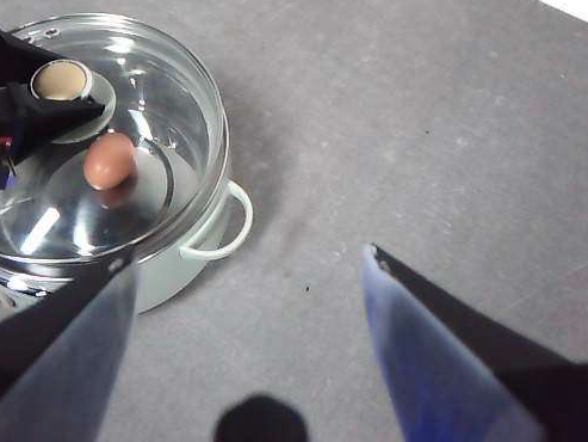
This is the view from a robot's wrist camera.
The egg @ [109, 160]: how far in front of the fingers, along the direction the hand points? Close to 33.5 centimetres.
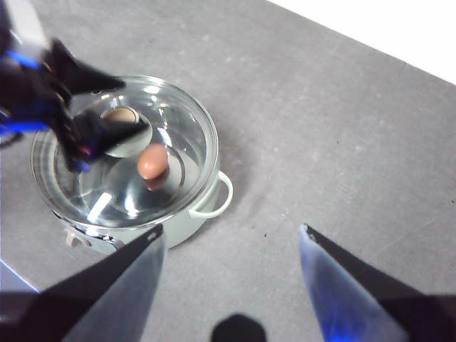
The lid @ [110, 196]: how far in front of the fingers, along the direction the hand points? Close to 34.6 centimetres.
